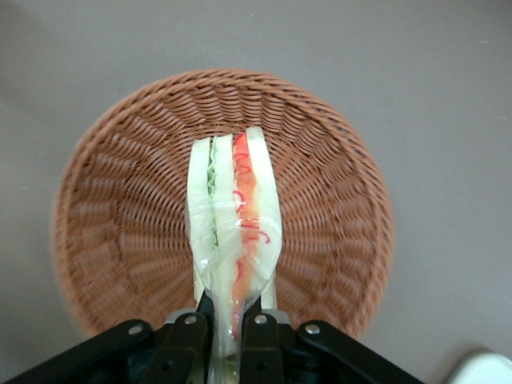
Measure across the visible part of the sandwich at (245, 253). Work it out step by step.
Actual size ≈ 4.1 cm
Edges: (193, 260), (280, 250)
Size in pixels = sqrt((280 - 193)^2 + (260 - 250)^2) = 88 px
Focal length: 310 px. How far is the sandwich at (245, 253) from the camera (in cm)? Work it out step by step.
Distance from the camera = focal length * actual size / size in pixels = 310 * 4.1 / 88 = 14.4 cm
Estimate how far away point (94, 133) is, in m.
0.255
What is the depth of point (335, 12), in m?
0.302
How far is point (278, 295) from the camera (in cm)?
31.1
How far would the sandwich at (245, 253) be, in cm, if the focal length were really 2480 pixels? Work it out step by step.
Distance from the camera = focal length * actual size / size in pixels = 2480 * 4.1 / 88 = 115.5 cm
